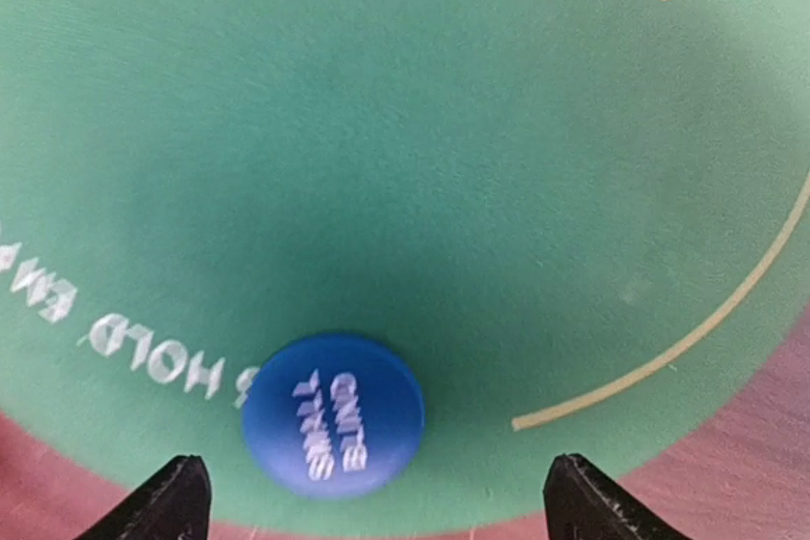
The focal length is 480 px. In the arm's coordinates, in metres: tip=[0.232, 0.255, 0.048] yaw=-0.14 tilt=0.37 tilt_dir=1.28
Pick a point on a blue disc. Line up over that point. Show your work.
Blue disc: at (333, 414)
Spot straight below the gripper: (371, 433)
Error right in the picture ≈ -0.010 m
Error up in the picture ≈ 0.007 m
Picture right, in the arm's axes = (cos(yaw), sin(yaw)) = (cos(-0.14), sin(-0.14)) = (0.990, -0.140)
Picture up, in the arm's axes = (-sin(yaw), cos(yaw)) = (0.140, 0.990)
Move = error right × picture right + error up × picture up = -0.010 × (0.990, -0.140) + 0.007 × (0.140, 0.990) = (-0.009, 0.008) m
Target = tip + move = (0.232, 0.255) + (-0.009, 0.008) = (0.223, 0.263) m
Distance to move = √((-0.009)² + 0.008²) = 0.012 m
Lined up before moving (within 0.02 m)? 0.012 < 0.02, so yes
